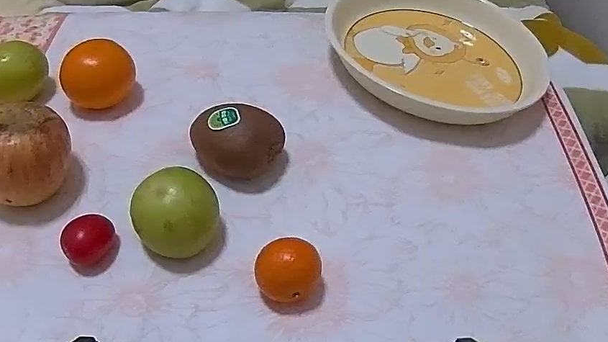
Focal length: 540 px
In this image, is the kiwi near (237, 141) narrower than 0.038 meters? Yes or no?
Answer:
No
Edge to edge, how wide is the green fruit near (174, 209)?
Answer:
About 0.050 meters
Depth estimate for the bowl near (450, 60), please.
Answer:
About 0.449 meters
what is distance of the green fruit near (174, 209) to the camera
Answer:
About 0.294 meters
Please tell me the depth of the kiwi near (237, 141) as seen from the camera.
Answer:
About 0.335 meters
